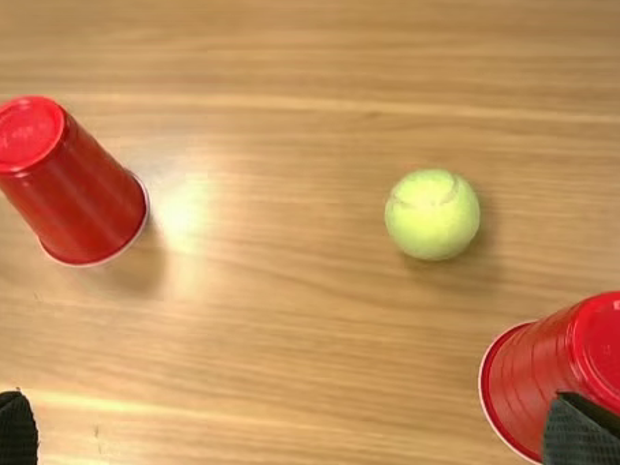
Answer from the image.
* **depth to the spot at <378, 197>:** 0.428 m
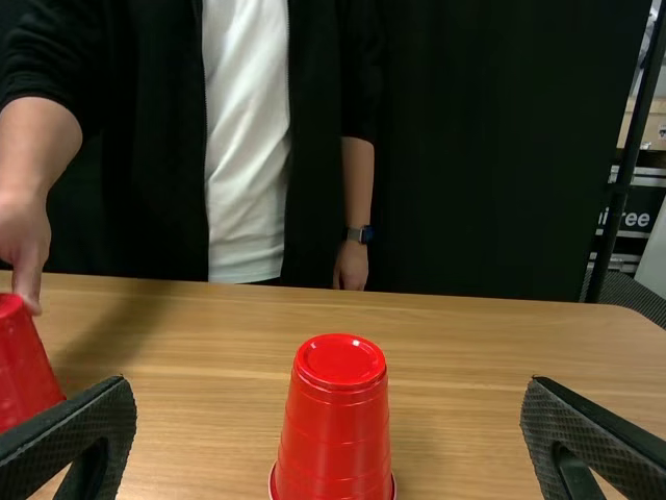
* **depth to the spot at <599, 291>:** 1.078 m
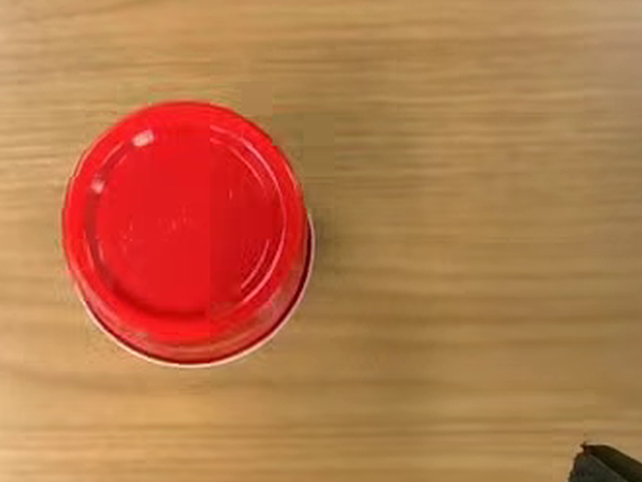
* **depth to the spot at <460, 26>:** 0.321 m
